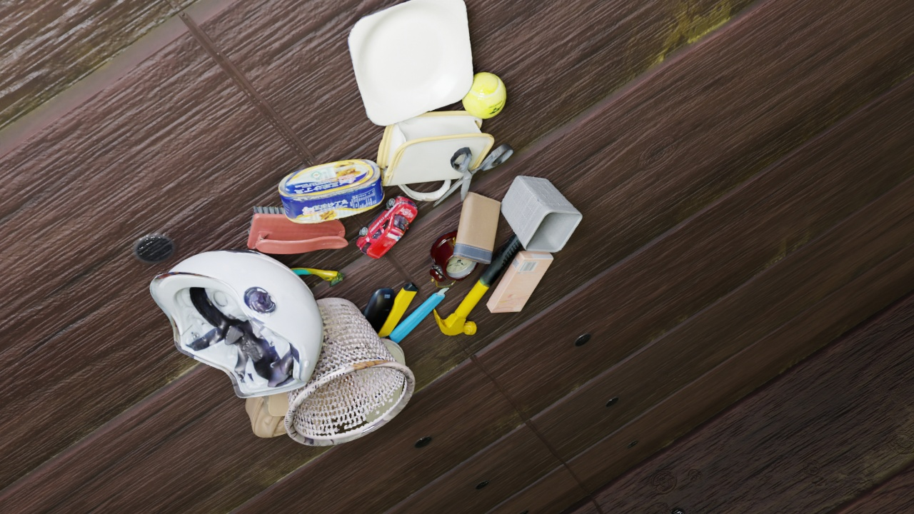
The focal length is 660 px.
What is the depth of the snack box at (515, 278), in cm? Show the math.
Edges: (538, 251), (498, 313)
Physical span ≈ 15.4 cm
Apparent span = √((538 - 498)² + (313 - 251)²) = 74 px
Depth = focal length · physical span / apparent span = 660 · 15.4 / 74 = 137.4 cm
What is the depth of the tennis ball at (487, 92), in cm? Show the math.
Edges: (496, 74), (475, 117)
Physical span ≈ 6.9 cm
Apparent span = √((496 - 475)² + (117 - 74)²) = 48 px
Depth = focal length · physical span / apparent span = 660 · 6.9 / 48 = 94.9 cm
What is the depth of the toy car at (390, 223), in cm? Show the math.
Edges: (412, 200), (362, 252)
Physical span ≈ 11.9 cm
Apparent span = √((412 - 362)² + (252 - 200)²) = 72 px
Depth = focal length · physical span / apparent span = 660 · 11.9 / 72 = 109.1 cm
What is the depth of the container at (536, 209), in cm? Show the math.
Edges: (509, 186), (565, 244)
Physical span ≈ 14.2 cm
Apparent span = √((565 - 509)² + (244 - 186)²) = 81 px
Depth = focal length · physical span / apparent span = 660 · 14.2 / 81 = 115.7 cm
